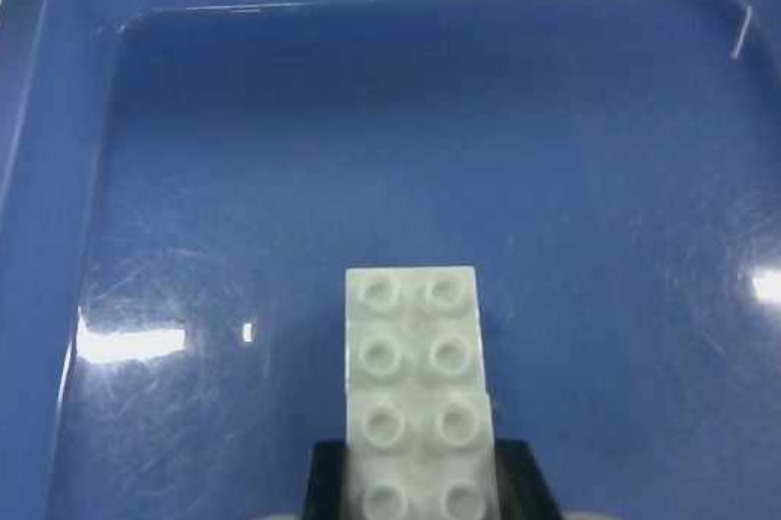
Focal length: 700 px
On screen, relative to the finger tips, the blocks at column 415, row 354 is higher.
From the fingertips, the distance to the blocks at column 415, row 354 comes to 30 millimeters.
